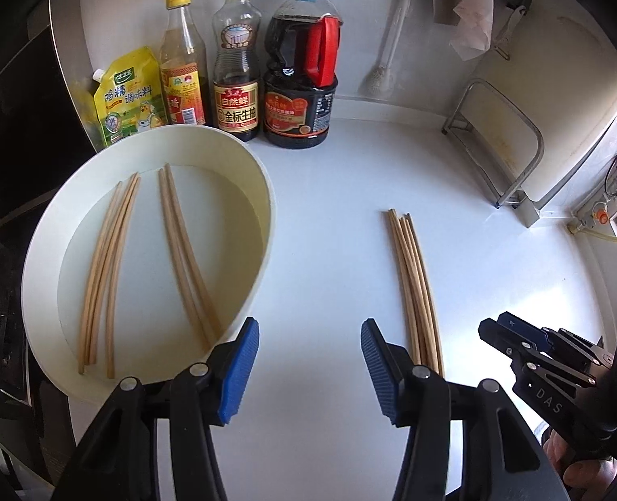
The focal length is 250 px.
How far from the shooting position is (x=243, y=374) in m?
0.088

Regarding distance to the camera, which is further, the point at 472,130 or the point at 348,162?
the point at 472,130

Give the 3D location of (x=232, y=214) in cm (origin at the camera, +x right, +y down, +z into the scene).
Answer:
(-7.8, -3.8, 24.3)

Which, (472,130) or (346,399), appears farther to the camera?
(472,130)

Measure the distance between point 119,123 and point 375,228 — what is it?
42.1 cm

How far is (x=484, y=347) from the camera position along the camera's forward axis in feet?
0.733

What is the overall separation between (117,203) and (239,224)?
0.171 m

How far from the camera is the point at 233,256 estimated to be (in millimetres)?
221

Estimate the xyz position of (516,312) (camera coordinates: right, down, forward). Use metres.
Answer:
(0.294, 0.084, 0.251)

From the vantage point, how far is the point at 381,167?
34.4 cm

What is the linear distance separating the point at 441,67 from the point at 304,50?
0.285 meters

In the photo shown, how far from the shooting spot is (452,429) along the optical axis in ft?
0.575

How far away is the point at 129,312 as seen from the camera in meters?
0.180

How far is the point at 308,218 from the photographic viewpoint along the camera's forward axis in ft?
0.923

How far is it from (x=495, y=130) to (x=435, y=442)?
48.7 cm

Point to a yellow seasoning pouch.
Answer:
[125,95]

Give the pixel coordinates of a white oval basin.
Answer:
(266,216)

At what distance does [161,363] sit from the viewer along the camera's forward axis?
164mm

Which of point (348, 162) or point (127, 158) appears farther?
point (348, 162)
